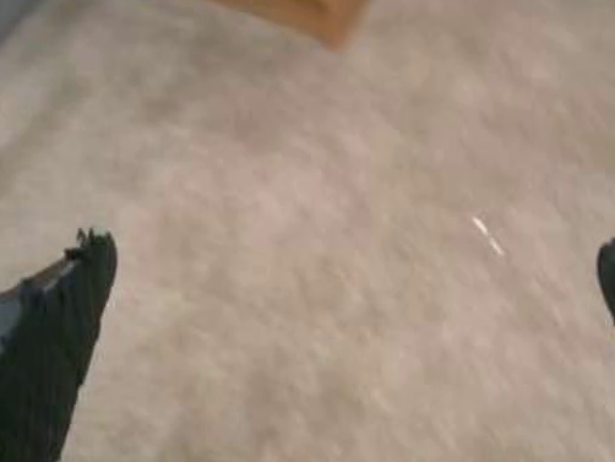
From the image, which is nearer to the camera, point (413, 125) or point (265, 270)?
point (265, 270)

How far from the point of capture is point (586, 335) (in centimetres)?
60.3

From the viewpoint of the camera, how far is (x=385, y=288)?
0.64 meters

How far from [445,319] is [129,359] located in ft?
1.06

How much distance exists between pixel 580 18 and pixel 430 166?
0.35m

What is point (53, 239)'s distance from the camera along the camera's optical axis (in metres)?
0.68

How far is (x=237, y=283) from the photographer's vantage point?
0.64m

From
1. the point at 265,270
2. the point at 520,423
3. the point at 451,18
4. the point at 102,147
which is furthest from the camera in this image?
the point at 451,18

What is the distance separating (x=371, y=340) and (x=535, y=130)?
33.1cm

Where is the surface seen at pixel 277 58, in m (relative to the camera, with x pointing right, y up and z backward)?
(-0.041, 0.182, -0.851)

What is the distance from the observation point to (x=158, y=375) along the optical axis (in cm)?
58.5

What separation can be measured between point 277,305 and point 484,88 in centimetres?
38.4

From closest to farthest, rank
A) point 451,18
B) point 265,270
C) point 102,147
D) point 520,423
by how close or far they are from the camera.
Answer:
point 520,423 → point 265,270 → point 102,147 → point 451,18

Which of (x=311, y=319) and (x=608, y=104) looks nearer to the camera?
(x=311, y=319)

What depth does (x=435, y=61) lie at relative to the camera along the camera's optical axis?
0.84 m

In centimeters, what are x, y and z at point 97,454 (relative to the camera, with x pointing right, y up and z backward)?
(-19.2, -15.4, -54.4)

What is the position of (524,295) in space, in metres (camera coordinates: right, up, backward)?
(0.231, -0.052, -0.630)

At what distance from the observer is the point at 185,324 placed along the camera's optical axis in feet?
2.02

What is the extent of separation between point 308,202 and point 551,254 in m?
0.28

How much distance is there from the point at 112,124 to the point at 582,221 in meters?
0.58

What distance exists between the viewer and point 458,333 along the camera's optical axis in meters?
0.61

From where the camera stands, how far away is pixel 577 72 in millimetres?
828
